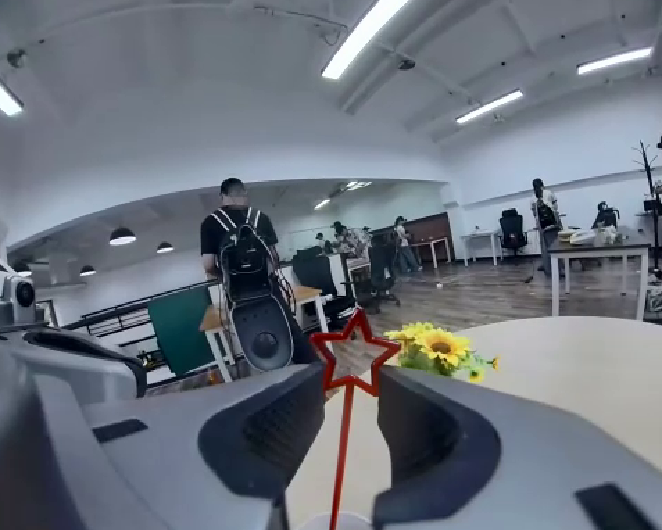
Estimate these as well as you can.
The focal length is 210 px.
Prompt: Work out how far the spot at pixel <276, 174> is from the camera's viewpoint. Answer in a sentence.
Response: The estimated depth of the spot at pixel <276, 174> from the camera is 8.3 feet.

Prompt: Estimate the depth separation of the spot at pixel <342, 158> relative to the spot at pixel <372, 354>. Answer in a sentence.
Response: In this image, the spot at pixel <342, 158> is behind the spot at pixel <372, 354> by roughly 3.6 feet.

Prompt: When you look at this picture and think about how far things are from the camera, which would you say is nearer, the spot at pixel <503, 221> or the spot at pixel <493, 93>? Answer in a sentence.
Response: In this photo, of the spot at pixel <503, 221> and the spot at pixel <493, 93>, the one closer to the camera is the spot at pixel <493, 93>.

Prompt: How far does the spot at pixel <400, 97> lie from the point of view of this shot? Answer in a sentence.
Response: The distance between the lens and the spot at pixel <400, 97> is 9.1 feet.

